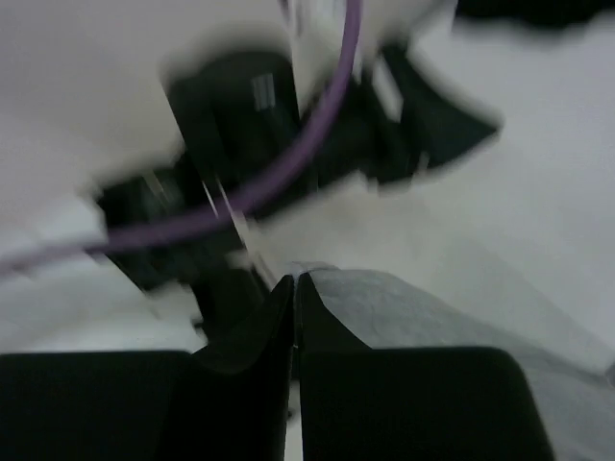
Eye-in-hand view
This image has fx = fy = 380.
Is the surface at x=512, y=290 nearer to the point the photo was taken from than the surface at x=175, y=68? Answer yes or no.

yes

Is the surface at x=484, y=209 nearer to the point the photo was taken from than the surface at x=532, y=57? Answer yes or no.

yes

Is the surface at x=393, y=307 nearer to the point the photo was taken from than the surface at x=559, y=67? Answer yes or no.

yes

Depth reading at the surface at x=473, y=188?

About 18.4 inches.

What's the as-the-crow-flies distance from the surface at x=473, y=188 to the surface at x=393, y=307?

I'd say 7.1 inches.

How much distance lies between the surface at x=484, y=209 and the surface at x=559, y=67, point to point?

The distance is about 9.2 inches.

